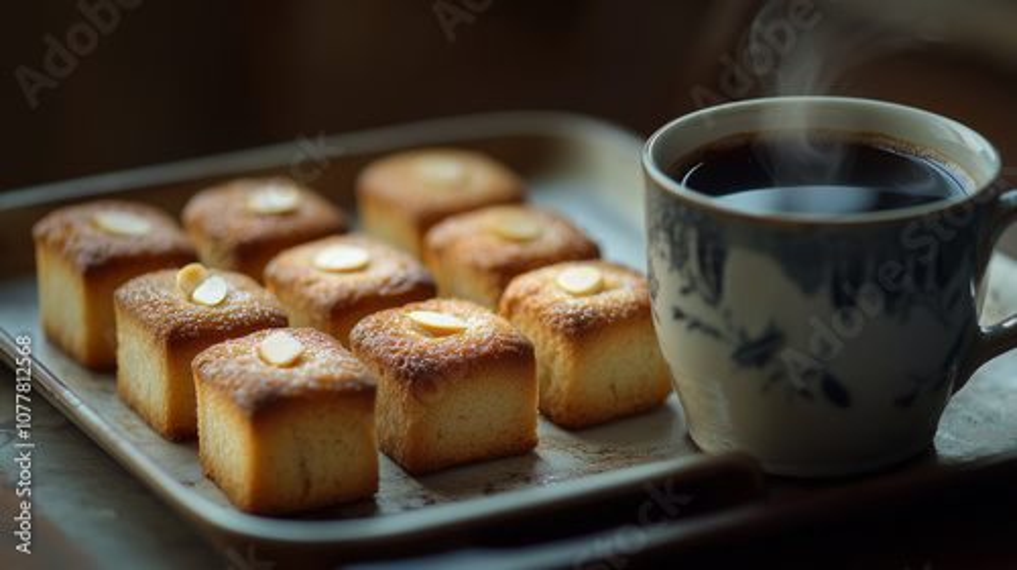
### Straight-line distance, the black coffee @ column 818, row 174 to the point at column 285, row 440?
5.4 in

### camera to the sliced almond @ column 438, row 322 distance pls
19.0 in

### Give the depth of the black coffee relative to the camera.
17.9 in

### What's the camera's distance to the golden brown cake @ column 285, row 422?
17.3 in

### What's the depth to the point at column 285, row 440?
17.4 in

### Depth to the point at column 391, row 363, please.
18.5 in

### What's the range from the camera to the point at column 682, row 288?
17.1 in

